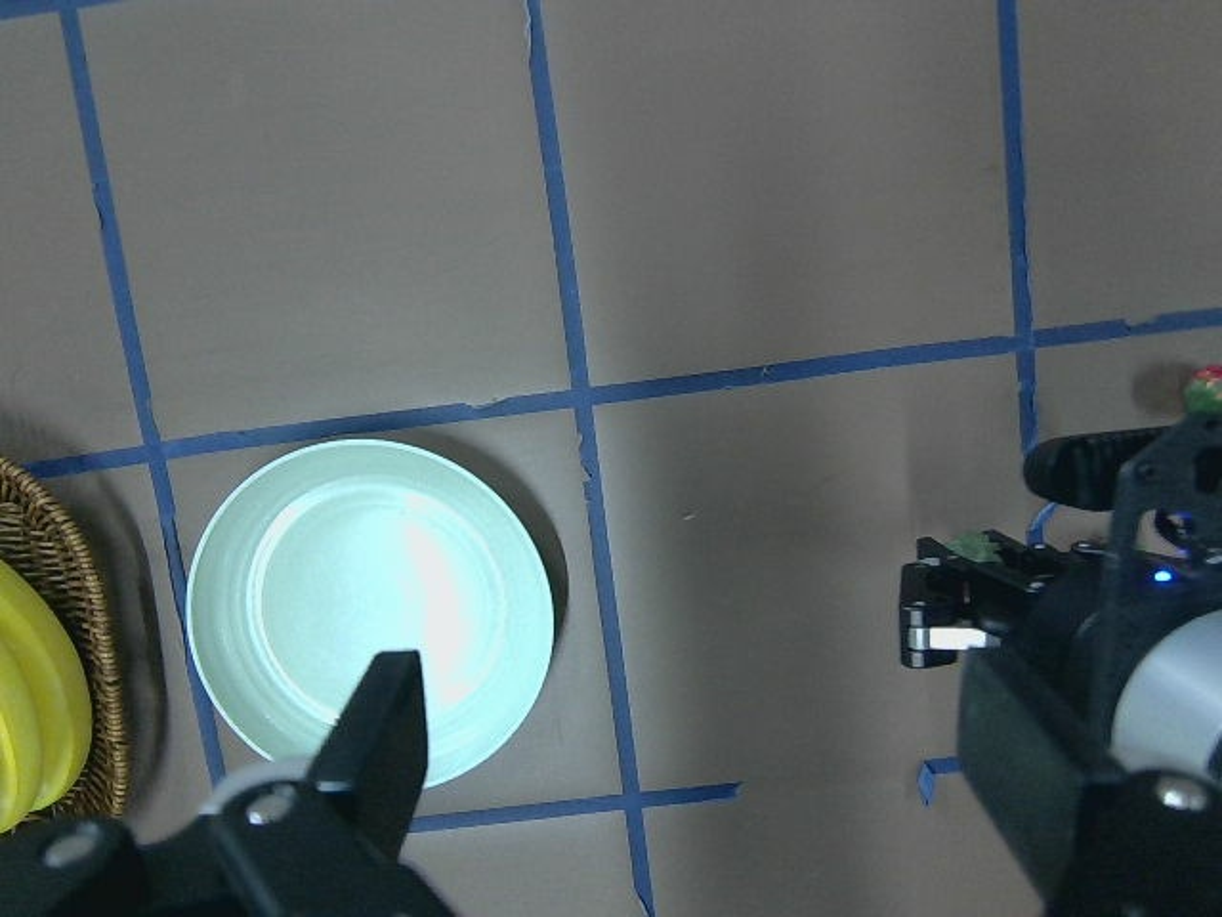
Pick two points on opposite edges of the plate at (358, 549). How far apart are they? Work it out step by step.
Actual span ≈ 19.7 cm
Edges: (192, 575), (552, 639)
Span in pixels = √((552 - 192)² + (639 - 575)²) = 366 px
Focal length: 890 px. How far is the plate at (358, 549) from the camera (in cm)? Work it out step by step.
Distance = focal length · actual span / span in pixels = 890 · 19.7 / 366 = 47.9 cm
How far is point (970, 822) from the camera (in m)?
0.519
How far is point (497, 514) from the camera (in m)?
0.479
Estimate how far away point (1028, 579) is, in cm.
33.0
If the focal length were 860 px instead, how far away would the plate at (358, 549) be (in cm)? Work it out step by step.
Distance = focal length · actual span / span in pixels = 860 · 19.7 / 366 = 46.3 cm
